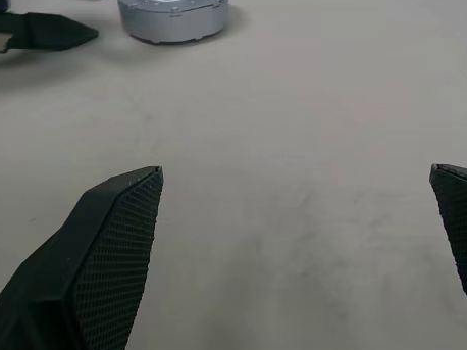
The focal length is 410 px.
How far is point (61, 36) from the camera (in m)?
0.306
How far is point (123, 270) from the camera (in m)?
0.075
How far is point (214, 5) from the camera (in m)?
0.322
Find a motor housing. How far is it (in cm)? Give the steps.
Pixel: (174, 22)
Endpoints: (118, 6), (227, 6)
Size in pixels = 227 - 118 = 109 px
Actual size ≈ 8.7 cm
Depth = focal length × actual size / size in pixels = 410 × 8.7 / 109 = 32.7 cm
